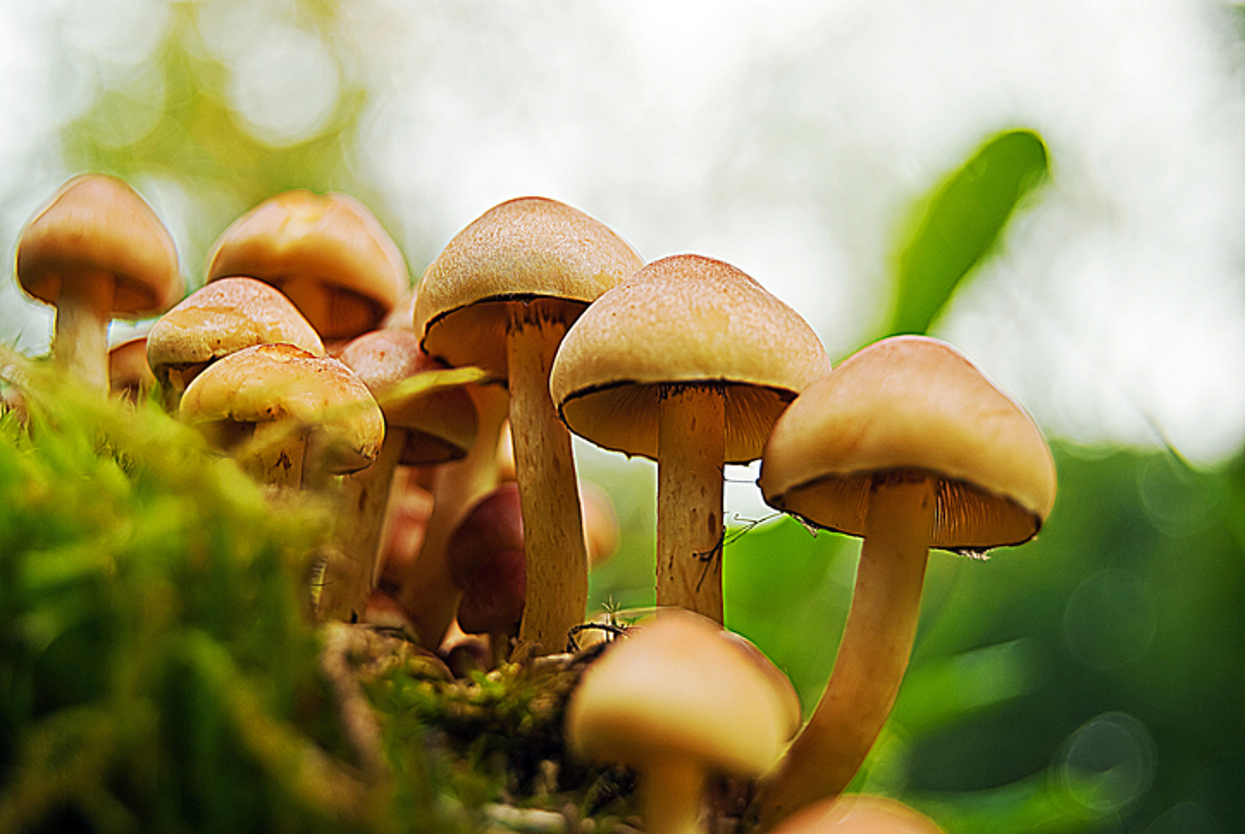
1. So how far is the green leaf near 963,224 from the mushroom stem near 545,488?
Approx. 10cm
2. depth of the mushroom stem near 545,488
Approx. 16cm
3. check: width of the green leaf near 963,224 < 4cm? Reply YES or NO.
YES
